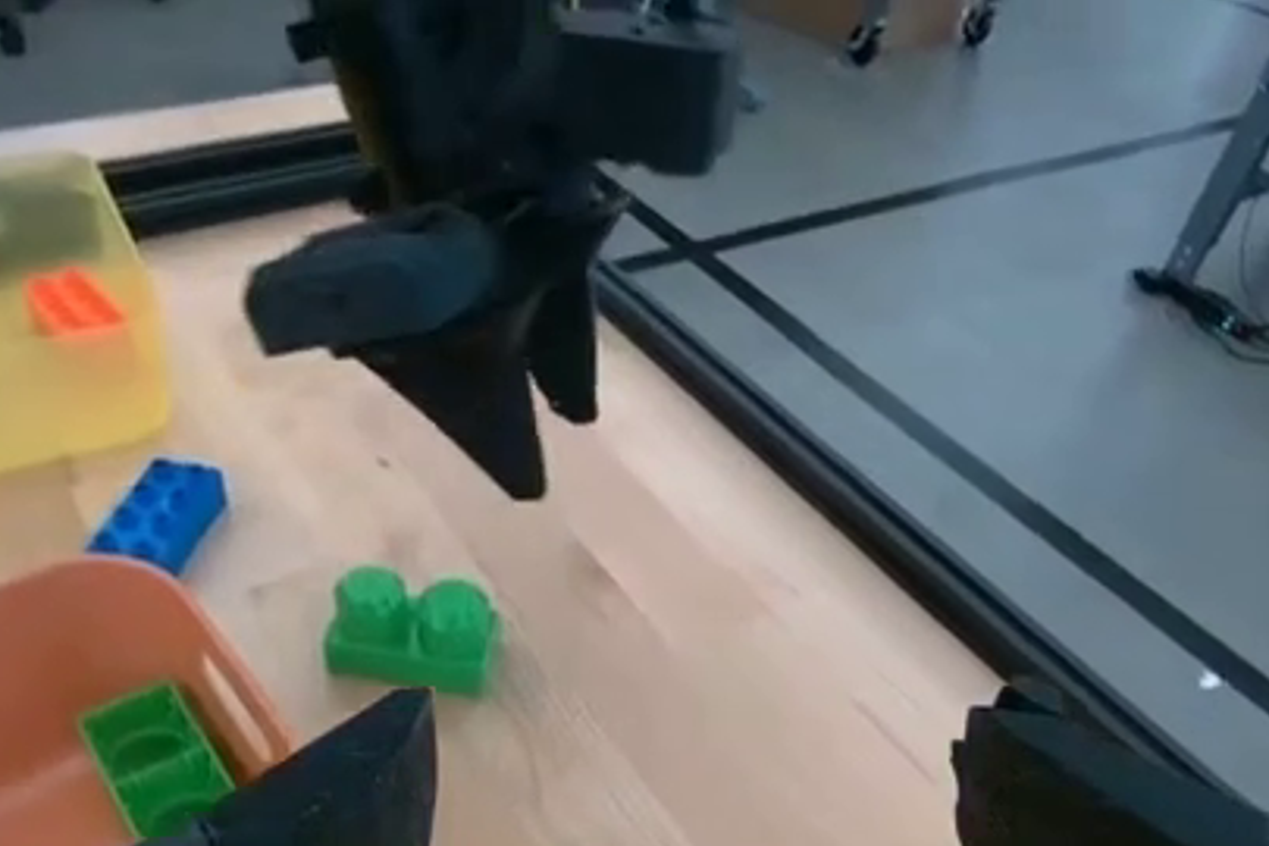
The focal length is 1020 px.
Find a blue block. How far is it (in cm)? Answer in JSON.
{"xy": [170, 506], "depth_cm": 41.9}
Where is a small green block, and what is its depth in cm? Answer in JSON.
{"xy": [402, 640], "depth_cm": 38.6}
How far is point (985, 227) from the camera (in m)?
2.610
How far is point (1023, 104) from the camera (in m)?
3.238
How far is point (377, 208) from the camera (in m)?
0.291
